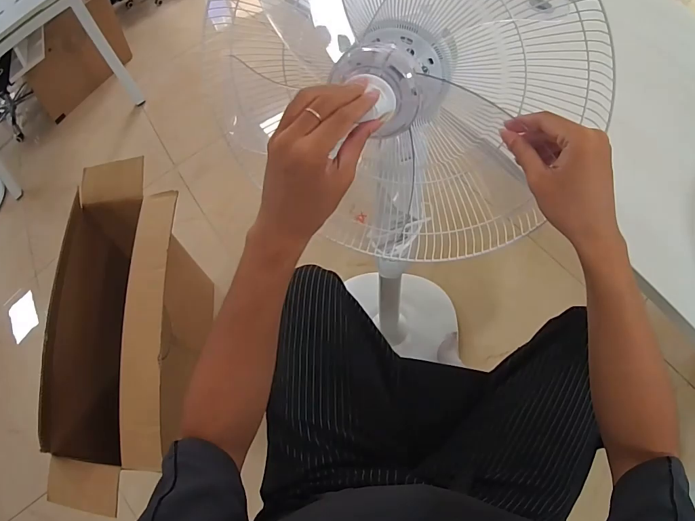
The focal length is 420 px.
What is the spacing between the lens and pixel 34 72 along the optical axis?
186.7 centimetres

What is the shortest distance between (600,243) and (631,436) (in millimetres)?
185

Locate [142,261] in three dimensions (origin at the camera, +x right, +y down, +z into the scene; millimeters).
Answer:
(-444, 12, 825)

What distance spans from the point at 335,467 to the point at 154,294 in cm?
50.9

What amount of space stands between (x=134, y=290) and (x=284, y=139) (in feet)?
2.184

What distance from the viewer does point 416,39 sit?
0.385m

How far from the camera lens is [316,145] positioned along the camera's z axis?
29.2 cm

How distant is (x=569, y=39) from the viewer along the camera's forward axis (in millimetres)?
306

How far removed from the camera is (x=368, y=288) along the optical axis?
1148 mm

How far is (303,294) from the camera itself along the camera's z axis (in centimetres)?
70.5

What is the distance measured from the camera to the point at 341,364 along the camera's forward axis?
0.631m

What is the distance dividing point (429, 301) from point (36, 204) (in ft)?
6.698

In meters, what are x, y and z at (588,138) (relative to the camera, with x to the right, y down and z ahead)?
(0.182, -0.091, 0.268)

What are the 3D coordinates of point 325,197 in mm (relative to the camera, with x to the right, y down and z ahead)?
(-17, -49, 322)

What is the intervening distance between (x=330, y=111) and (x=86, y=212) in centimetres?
98.2

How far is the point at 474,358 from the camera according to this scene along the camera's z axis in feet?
3.978

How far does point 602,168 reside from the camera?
27.8 cm
